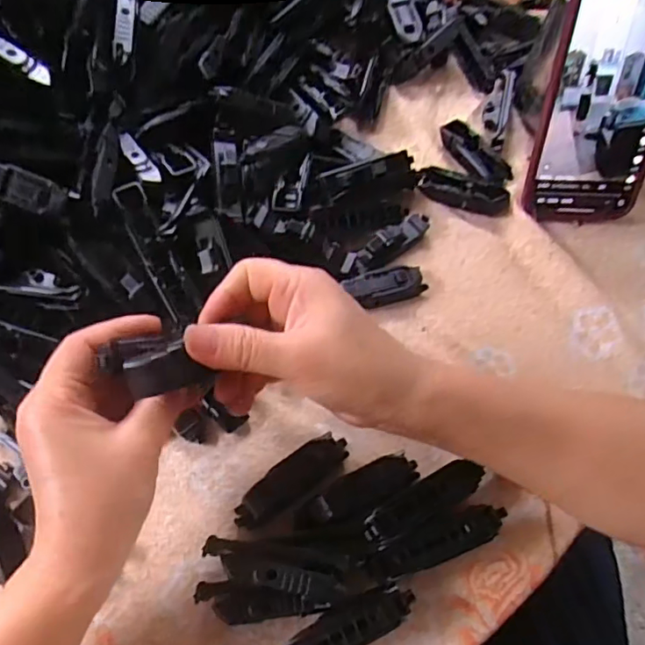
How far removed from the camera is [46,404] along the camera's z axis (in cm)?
21.7

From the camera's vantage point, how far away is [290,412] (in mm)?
332

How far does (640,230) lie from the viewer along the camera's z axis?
1.318 ft

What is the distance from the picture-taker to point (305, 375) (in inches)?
9.36

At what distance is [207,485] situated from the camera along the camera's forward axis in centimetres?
30.6

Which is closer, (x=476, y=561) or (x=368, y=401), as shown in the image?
(x=368, y=401)

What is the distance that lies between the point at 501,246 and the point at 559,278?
0.148ft

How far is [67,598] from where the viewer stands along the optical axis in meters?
0.199

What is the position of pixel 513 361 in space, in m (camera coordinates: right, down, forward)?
(0.125, 0.029, 0.359)

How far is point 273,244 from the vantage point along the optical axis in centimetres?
36.2

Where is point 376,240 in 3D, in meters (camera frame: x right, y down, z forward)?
(0.035, -0.051, 0.380)

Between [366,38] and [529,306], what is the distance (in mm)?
259

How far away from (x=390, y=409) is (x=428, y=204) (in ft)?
0.693

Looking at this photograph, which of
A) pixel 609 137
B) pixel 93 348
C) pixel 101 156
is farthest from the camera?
pixel 609 137

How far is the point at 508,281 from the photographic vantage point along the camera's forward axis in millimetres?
388

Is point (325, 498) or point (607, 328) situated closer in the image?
point (325, 498)

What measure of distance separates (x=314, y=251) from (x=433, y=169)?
11.9 centimetres

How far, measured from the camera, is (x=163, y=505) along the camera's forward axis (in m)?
0.299

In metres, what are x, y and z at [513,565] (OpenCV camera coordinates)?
(0.113, 0.144, 0.296)

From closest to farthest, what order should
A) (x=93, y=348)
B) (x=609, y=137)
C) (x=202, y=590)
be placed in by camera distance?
(x=93, y=348)
(x=202, y=590)
(x=609, y=137)

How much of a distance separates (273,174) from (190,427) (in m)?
0.180

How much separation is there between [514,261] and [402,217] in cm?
8.4
